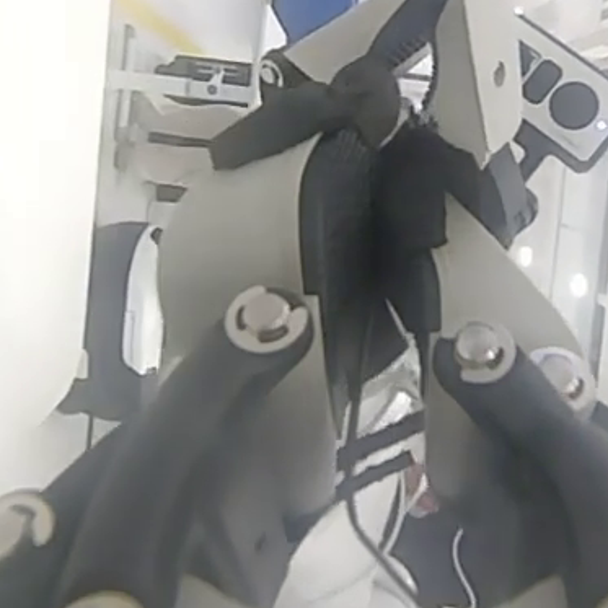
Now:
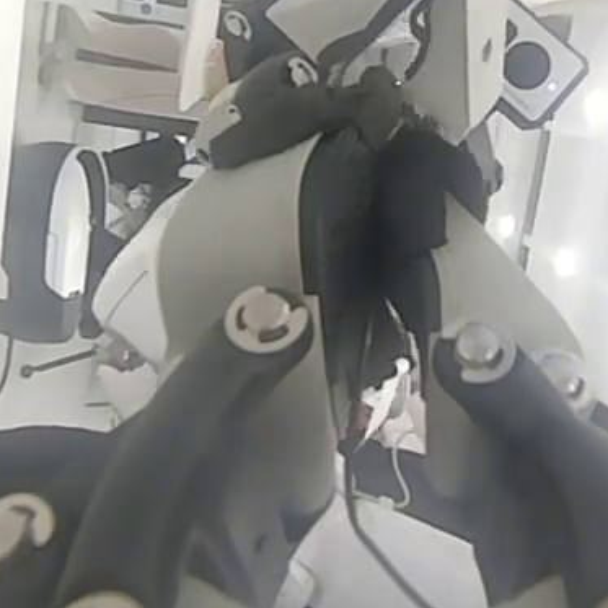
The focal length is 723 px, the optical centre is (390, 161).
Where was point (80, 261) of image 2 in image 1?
[155, 337]
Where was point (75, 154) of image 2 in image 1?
[149, 232]
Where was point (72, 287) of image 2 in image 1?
[148, 364]
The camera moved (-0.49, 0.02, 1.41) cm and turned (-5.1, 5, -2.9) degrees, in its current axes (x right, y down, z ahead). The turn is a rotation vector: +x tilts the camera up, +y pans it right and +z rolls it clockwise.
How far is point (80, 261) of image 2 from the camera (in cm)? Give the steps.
Match in image 1: (155, 337)
Lens distortion: small
Without the rotation = (155, 337) rotated by (5.1, -5, 2.9) degrees = (80, 261)
Disparity in x = 80 − 80 = 0 px, too small to triangulate
Estimated depth ≈ 256.7 cm
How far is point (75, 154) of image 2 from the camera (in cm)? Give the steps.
Match in image 1: (149, 232)
Lens distortion: small
Without the rotation = (149, 232) rotated by (5.1, -5, 2.9) degrees = (76, 154)
Disparity in x = 76 − 75 = 1 px, too small to triangulate
Estimated depth ≈ 255.0 cm
